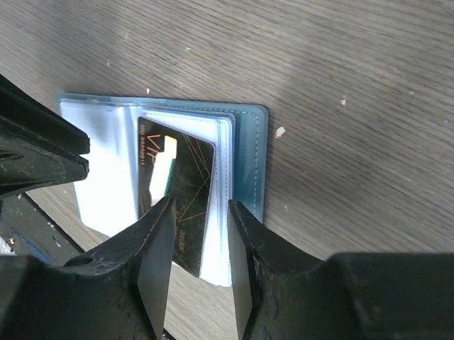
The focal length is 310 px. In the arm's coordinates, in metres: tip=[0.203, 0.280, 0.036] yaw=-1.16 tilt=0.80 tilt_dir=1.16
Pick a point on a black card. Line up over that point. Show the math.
Black card: pixel (172, 176)
Going straight down, the gripper lands at: (207, 200)
Gap right in the image ≈ -0.023 m
Gap up in the image ≈ 0.008 m
Image right, in the arm's axes = (cos(yaw), sin(yaw)) = (cos(-1.16), sin(-1.16)) = (0.399, -0.917)
Image up, in the arm's axes = (-sin(yaw), cos(yaw)) = (0.917, 0.399)
Move = gap right · image right + gap up · image up = -0.023 · (0.399, -0.917) + 0.008 · (0.917, 0.399) = (-0.002, 0.024) m
Goal = tip + move = (0.203, 0.280) + (-0.002, 0.024) = (0.201, 0.304) m
Length of the move = √((-0.002)² + 0.024²) = 0.024 m
Lined up before the move (within 0.02 m)? 0.024 ≥ 0.02, so no
